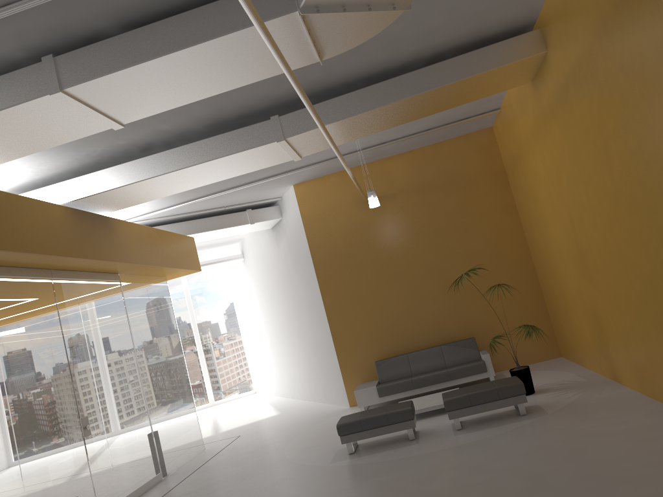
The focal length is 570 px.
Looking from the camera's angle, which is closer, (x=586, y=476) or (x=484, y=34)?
(x=586, y=476)

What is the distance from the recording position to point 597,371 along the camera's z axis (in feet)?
27.4

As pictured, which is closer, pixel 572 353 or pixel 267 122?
pixel 267 122

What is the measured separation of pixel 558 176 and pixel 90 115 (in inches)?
225

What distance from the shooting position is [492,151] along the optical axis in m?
11.0

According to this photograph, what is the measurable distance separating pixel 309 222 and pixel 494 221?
140 inches

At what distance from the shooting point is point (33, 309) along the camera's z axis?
7.00m

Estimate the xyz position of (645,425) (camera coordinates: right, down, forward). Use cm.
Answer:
(302, 170, 552)

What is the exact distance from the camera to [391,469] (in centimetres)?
625

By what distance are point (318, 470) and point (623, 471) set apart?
362 cm

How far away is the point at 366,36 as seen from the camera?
16.9ft

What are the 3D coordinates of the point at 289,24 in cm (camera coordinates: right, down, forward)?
(-34, -180, 461)

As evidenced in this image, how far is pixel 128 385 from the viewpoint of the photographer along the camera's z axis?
340 inches

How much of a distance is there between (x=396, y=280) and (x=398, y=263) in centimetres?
34

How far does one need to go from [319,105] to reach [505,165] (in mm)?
5117

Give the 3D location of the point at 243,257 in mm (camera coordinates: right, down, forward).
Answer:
(-2531, 250, 16445)

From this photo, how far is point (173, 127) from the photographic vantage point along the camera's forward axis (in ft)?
23.3

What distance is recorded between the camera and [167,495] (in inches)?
305

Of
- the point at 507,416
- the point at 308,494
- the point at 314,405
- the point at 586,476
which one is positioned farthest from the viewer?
the point at 314,405

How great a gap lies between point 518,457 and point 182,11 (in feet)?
16.7

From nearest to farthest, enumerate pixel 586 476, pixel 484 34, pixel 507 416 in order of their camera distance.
1. pixel 586 476
2. pixel 484 34
3. pixel 507 416

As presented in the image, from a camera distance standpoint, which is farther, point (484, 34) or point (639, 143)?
point (484, 34)

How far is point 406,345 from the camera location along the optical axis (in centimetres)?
1094
